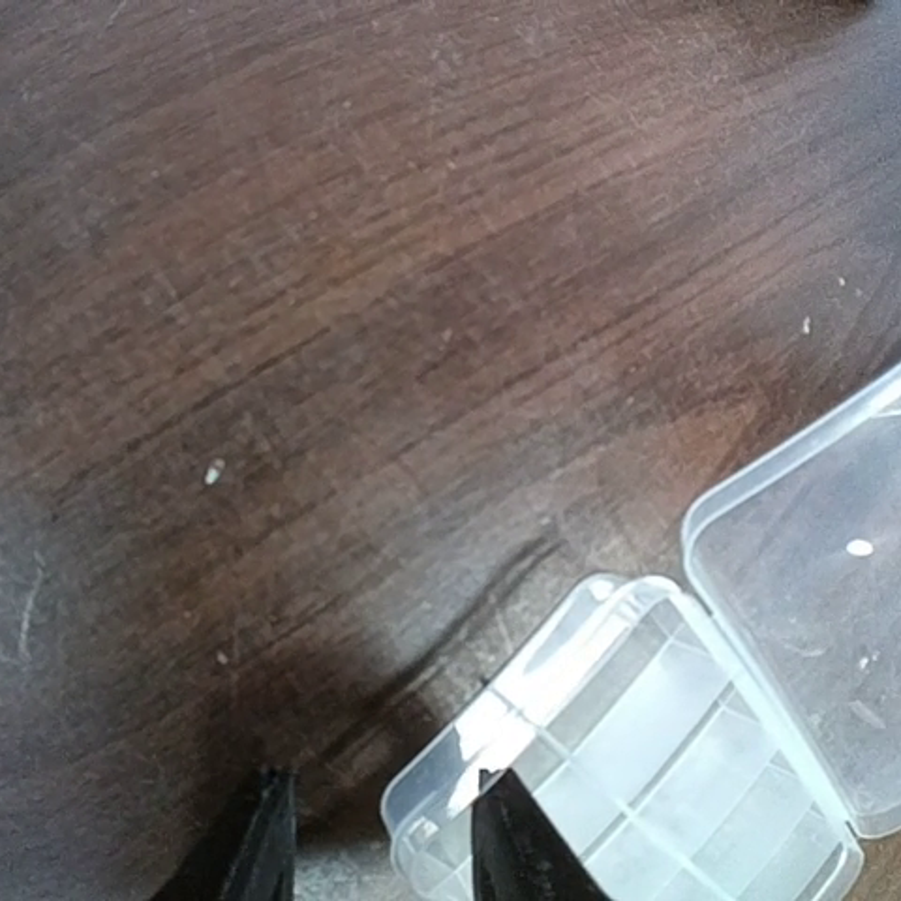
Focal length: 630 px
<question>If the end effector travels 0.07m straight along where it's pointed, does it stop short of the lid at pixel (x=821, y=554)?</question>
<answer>No</answer>
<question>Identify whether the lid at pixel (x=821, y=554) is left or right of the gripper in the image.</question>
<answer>right</answer>
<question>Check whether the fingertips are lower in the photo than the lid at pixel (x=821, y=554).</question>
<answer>Yes</answer>
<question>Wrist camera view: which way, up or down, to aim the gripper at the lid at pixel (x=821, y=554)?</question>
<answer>up</answer>
